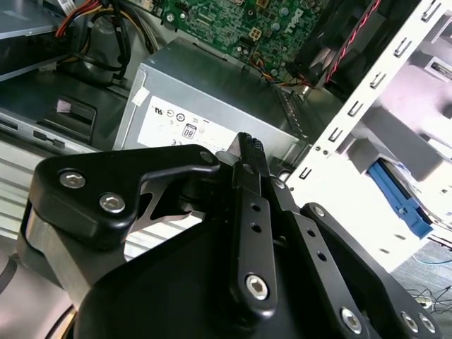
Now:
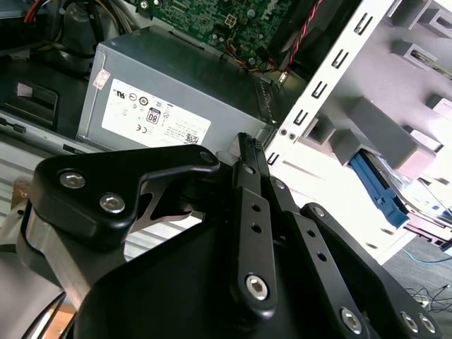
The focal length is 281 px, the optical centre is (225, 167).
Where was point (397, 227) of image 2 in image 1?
[421, 238]
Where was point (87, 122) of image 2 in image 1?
[124, 137]
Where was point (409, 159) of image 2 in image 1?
[434, 171]
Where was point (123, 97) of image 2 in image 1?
[160, 113]
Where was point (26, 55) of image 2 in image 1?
[53, 67]
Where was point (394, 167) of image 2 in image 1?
[419, 179]
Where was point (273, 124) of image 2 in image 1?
[305, 139]
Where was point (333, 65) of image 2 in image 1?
[371, 86]
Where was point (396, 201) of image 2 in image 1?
[419, 212]
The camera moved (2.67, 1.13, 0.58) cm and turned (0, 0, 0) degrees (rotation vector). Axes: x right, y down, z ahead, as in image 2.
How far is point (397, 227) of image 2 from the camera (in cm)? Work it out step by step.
Match in image 1: (421, 238)
Lens distortion: small
Without the rotation = (421, 238) rotated by (0, 0, 0) degrees = (421, 238)
Shift in x = 421 − 397 = 24 px
Pixels from centre = 421 − 225 = 196 px
Depth = (focal length × move right − pixels from centre × move ahead) / shift = (281 × 2.67 − 196 × 0.58) / 24 = (750.27 − 113.68) / 24 = 636.59 / 24 = 26.5 cm
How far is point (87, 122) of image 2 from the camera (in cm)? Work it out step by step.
Match in image 1: (124, 137)
Lens distortion: small
Without the rotation = (124, 137) rotated by (0, 0, 0) degrees = (124, 137)
Shift in x = 124 − 87 = 37 px
Pixels from centre = 124 − 225 = -101 px
Depth = (focal length × move right − pixels from centre × move ahead) / shift = (281 × 2.67 − (-101) × 0.58) / 37 = (750.27 − (-58.58)) / 37 = 808.85 / 37 = 21.9 cm
